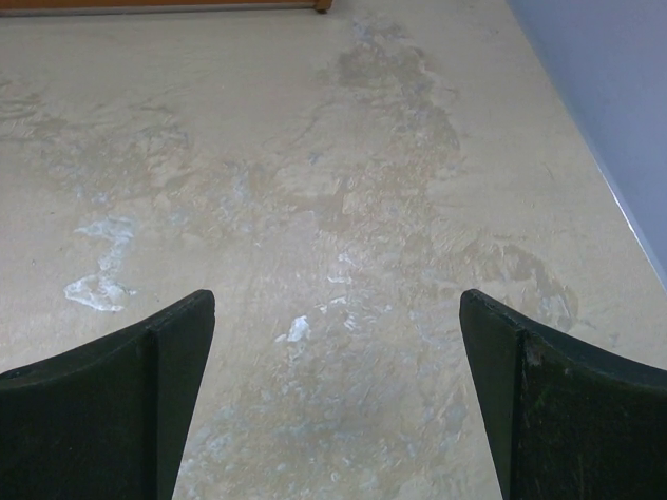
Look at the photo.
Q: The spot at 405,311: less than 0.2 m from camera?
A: No
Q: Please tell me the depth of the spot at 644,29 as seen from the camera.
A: 0.309 m
